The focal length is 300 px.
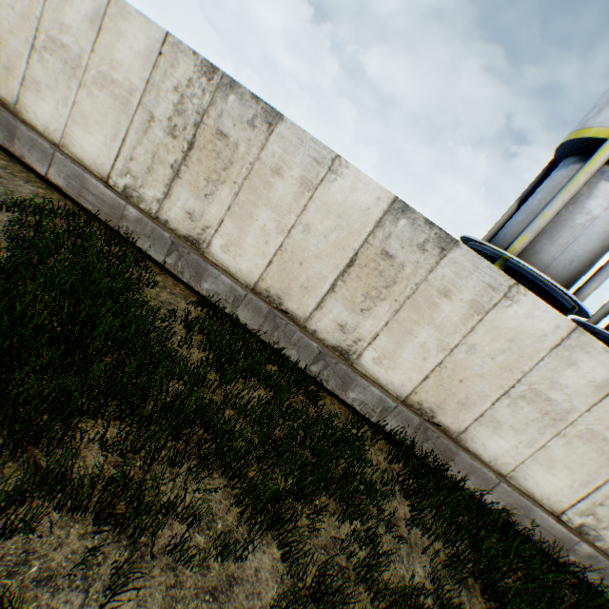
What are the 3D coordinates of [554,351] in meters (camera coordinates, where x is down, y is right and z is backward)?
(0.81, 4.28, -5.21)

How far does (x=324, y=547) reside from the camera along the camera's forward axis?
3465mm

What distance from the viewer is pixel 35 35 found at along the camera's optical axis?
5.79m

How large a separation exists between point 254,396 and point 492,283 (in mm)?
4336

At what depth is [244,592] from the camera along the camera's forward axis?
267 centimetres

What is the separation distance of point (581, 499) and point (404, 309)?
487 centimetres

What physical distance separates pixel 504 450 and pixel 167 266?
24.7 ft

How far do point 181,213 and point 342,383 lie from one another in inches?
182

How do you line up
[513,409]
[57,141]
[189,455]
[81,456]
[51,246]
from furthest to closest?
1. [57,141]
2. [513,409]
3. [51,246]
4. [189,455]
5. [81,456]

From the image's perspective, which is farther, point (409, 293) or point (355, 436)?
point (409, 293)

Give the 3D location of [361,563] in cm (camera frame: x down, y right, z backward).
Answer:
(286, 62, -336)

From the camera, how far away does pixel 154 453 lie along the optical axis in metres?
2.96

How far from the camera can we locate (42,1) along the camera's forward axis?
18.4ft

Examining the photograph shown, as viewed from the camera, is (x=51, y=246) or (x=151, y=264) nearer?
(x=51, y=246)

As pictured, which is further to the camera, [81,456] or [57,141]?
[57,141]

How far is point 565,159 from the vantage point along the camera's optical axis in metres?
10.9

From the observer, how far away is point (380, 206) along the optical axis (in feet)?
17.2

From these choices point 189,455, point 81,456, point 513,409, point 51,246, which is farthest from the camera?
point 513,409

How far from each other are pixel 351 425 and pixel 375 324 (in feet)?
6.33

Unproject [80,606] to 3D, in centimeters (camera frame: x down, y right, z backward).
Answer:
(204, -152, -206)

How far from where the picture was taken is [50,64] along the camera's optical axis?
5855 mm

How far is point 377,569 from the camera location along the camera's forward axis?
3451 mm

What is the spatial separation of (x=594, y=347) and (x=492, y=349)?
1.53 metres
